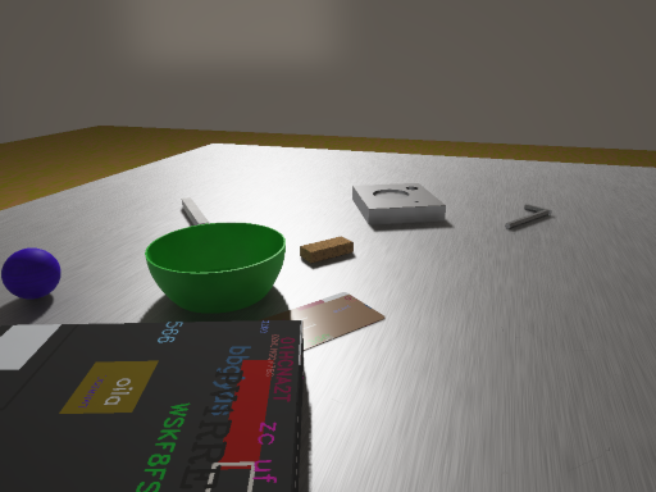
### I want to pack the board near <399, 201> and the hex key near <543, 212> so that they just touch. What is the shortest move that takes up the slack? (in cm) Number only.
7

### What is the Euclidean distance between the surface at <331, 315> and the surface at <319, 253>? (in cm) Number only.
11

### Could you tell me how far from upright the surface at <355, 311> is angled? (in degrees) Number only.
90

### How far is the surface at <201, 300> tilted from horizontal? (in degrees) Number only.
65

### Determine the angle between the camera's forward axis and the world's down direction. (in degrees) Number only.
68

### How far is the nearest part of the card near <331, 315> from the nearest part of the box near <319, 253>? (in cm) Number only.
7

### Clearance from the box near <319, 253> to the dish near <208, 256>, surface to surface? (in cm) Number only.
4

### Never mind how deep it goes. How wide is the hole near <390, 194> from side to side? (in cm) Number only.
5

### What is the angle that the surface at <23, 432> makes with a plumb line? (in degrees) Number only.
90

